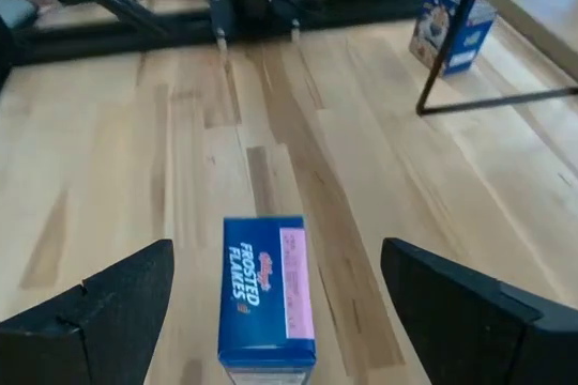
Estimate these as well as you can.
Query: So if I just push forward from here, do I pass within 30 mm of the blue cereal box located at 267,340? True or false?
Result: false
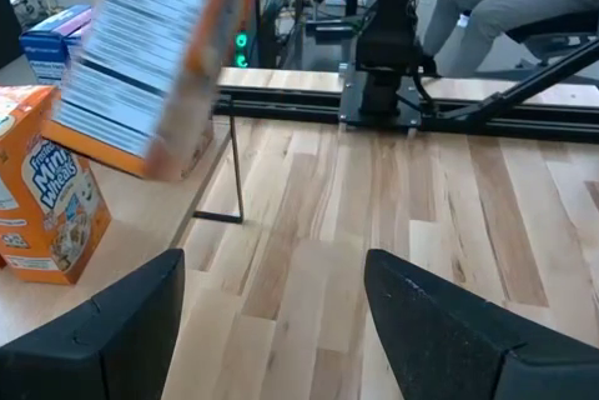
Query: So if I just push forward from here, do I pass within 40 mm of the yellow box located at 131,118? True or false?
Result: false
